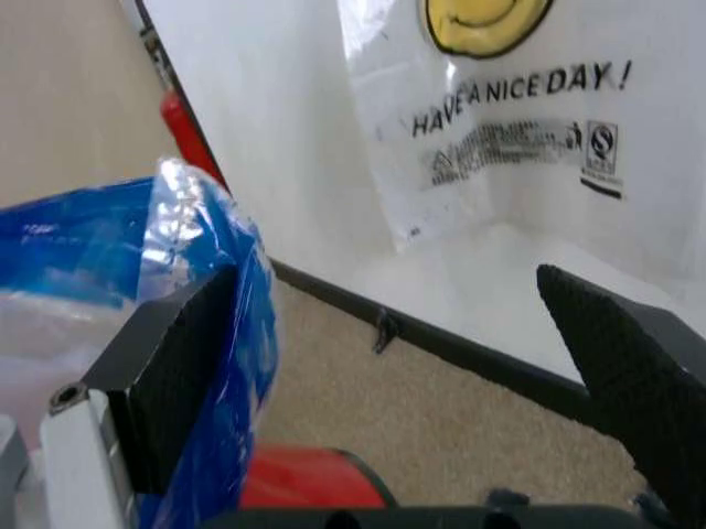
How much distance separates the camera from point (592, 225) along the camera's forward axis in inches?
11.82

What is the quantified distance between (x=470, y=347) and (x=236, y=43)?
52.9 cm

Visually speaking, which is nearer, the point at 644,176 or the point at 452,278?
the point at 644,176

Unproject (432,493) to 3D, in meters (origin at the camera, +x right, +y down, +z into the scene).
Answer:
(0.112, 0.227, 0.475)

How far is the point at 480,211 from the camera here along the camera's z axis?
0.40 meters

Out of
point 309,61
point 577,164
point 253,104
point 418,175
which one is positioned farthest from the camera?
point 253,104

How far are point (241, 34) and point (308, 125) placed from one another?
0.16 meters

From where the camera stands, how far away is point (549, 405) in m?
0.47

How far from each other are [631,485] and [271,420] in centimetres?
53.6

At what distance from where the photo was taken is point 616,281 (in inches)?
13.28

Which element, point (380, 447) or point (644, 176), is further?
point (380, 447)

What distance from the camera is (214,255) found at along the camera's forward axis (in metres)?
0.11

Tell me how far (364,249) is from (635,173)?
413 mm

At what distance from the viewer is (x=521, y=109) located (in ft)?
1.02

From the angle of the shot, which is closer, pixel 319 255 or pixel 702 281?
pixel 702 281

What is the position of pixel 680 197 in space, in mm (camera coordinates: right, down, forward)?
(218, -34, 233)

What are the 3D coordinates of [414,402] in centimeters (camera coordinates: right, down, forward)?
(10.3, 16.3, 57.0)

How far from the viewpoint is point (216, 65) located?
67.9 cm

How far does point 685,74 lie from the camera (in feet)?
0.68

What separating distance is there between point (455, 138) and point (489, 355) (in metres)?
0.27

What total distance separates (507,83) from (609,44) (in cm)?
8.0

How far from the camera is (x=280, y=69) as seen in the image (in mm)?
546

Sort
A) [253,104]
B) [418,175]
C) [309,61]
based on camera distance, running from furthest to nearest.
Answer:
1. [253,104]
2. [309,61]
3. [418,175]
